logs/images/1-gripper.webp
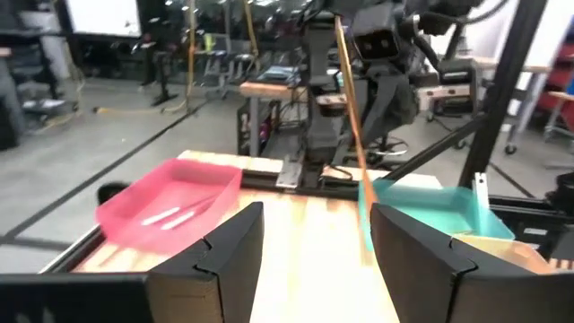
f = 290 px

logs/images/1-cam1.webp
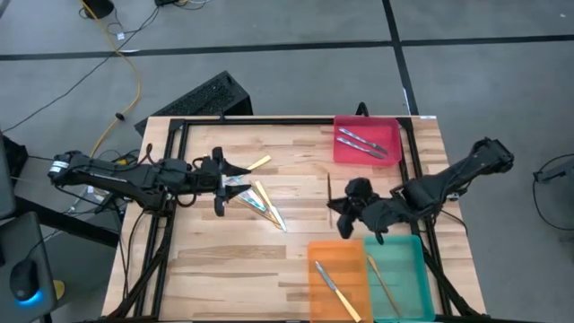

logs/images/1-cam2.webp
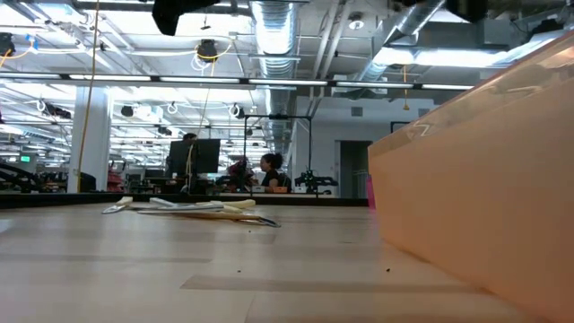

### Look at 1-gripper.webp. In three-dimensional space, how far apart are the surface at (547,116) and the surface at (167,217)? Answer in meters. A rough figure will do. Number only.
4.9

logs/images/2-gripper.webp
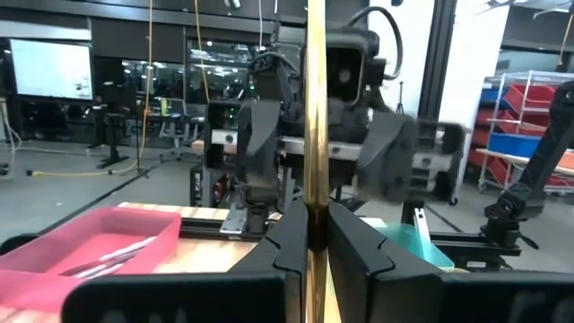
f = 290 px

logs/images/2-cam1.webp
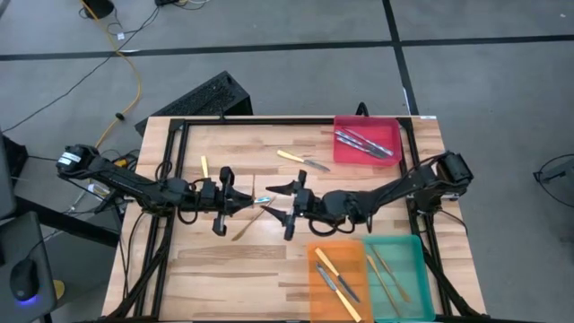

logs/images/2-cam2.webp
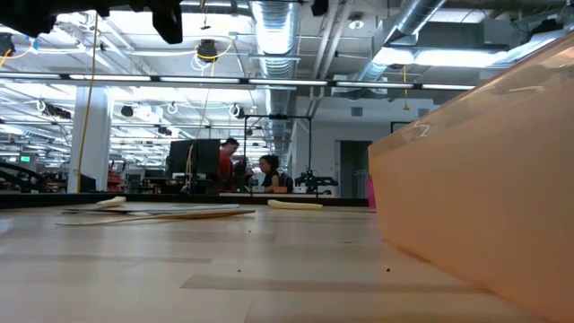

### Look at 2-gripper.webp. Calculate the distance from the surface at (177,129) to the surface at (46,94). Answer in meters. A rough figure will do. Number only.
1.7

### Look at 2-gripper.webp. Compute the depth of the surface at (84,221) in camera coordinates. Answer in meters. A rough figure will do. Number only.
0.6

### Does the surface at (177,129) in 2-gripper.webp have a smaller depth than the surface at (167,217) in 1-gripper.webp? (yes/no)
No

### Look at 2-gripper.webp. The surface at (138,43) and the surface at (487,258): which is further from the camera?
surface at (138,43)

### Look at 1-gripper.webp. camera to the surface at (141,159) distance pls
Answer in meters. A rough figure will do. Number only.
2.6

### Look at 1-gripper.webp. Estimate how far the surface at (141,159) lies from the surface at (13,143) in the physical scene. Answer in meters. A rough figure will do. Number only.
1.2

